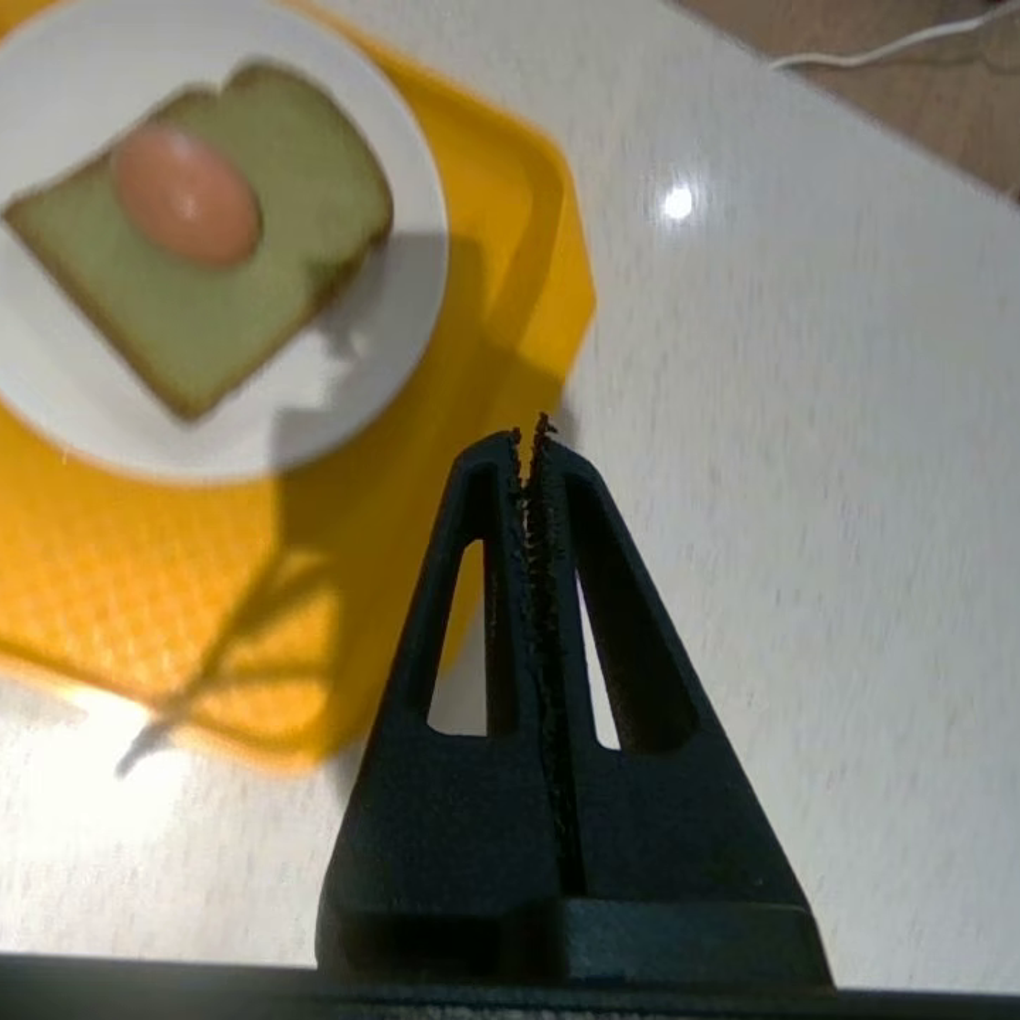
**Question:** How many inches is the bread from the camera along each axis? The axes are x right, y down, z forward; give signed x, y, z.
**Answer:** (-3.5, -3.0, 14.1)

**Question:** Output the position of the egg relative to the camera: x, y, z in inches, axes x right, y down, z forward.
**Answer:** (-3.5, -4.7, 13.2)

